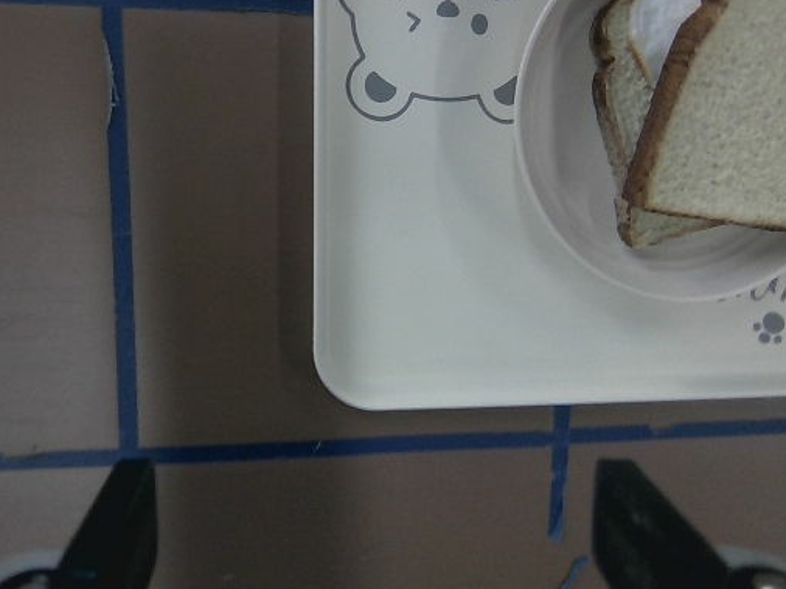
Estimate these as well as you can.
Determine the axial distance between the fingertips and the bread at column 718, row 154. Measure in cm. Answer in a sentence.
Along where the gripper points, the separation between its tips and the bread at column 718, row 154 is 20.3 centimeters.
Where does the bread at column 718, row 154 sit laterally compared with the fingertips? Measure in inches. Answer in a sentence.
The horizontal offset in the image from the tool tip to the bread at column 718, row 154 is 7.3 inches right.
